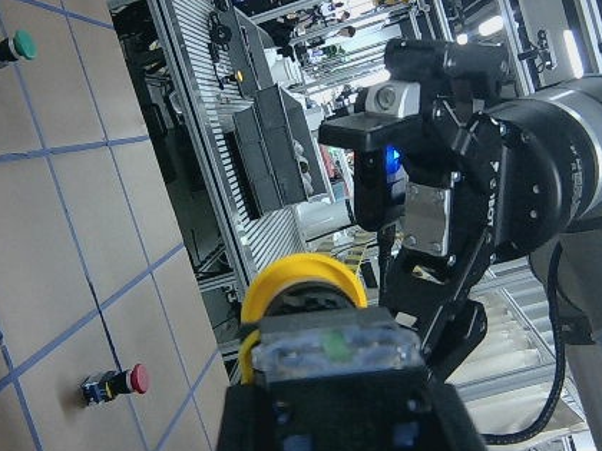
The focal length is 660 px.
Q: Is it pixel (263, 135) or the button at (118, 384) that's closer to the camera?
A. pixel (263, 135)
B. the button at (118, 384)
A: B
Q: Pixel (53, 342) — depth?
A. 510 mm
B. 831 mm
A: B
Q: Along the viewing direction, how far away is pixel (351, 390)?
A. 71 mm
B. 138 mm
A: B
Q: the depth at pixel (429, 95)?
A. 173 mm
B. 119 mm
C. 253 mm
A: C
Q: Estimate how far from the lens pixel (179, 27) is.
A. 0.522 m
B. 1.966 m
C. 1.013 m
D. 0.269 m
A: B
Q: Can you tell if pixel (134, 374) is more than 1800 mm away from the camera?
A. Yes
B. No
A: B
